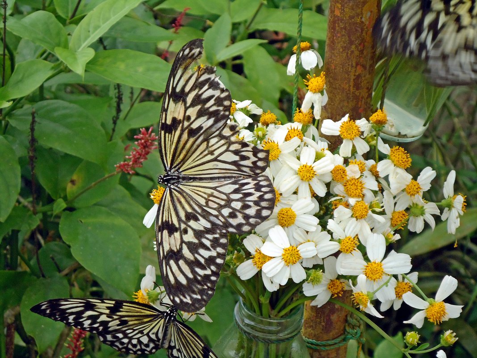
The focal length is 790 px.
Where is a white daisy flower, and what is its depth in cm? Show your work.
Location: (375, 265)
Edge pixels: (339, 257), (408, 271)
Apparent size = sqrt((408 - 339)^2 + (271 - 257)^2) = 70 px
Real size: about 3.0 cm
Distance from the camera = focal length * real size / apparent size = 790 * 3.0 / 70 = 33.9 cm
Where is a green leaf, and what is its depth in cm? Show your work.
Location: (64, 128)
Edge pixels: (14, 111), (105, 146)
Apparent size = sqrt((105 - 14)^2 + (146 - 111)^2) = 97 px
Real size: about 5.6 cm
Distance from the camera = focal length * real size / apparent size = 790 * 5.6 / 97 = 45.6 cm
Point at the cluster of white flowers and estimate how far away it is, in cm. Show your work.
Location: (345, 215)
Edge pixels: (249, 104), (434, 322)
Apparent size = sqrt((434 - 249)^2 + (322 - 104)^2) = 286 px
Real size: about 12.3 cm
Distance from the camera = focal length * real size / apparent size = 790 * 12.3 / 286 = 34.0 cm
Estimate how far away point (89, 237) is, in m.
0.445
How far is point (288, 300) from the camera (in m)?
0.358
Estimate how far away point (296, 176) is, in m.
0.332
